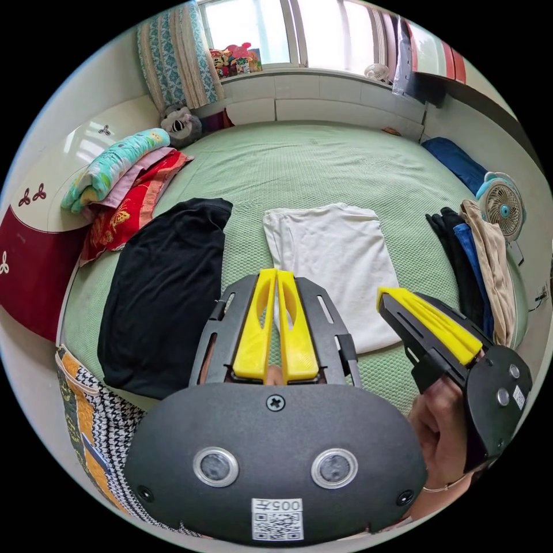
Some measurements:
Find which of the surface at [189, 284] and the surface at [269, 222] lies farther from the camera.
The surface at [269, 222]

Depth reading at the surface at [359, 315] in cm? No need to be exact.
26 cm

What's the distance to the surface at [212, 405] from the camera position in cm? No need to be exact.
4 cm

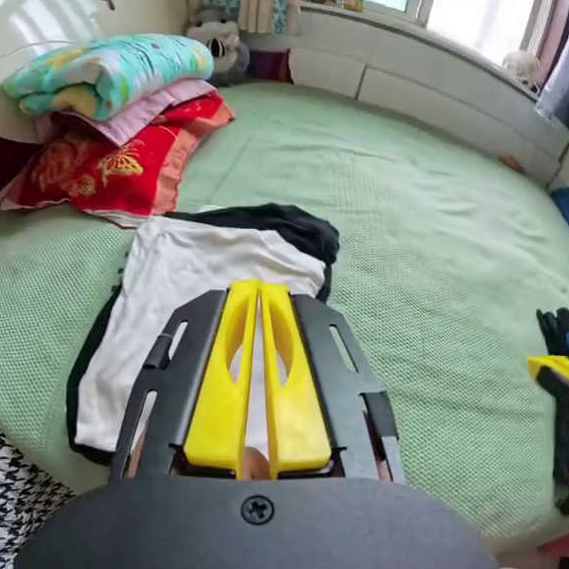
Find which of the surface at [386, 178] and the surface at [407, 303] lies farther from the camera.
The surface at [386, 178]

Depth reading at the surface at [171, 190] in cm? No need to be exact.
49 cm

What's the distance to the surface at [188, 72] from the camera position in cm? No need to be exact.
51 cm

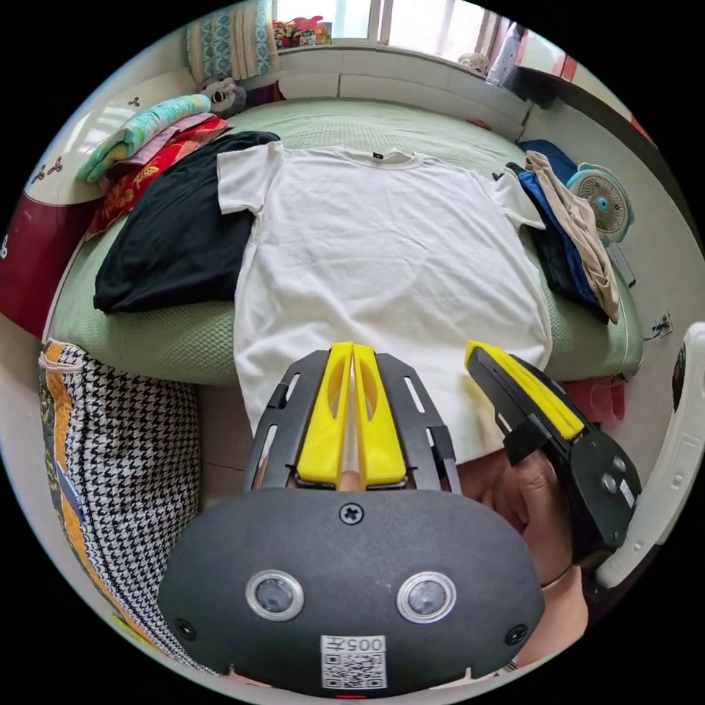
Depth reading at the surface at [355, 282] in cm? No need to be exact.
25 cm

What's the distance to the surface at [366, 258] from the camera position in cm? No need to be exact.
26 cm

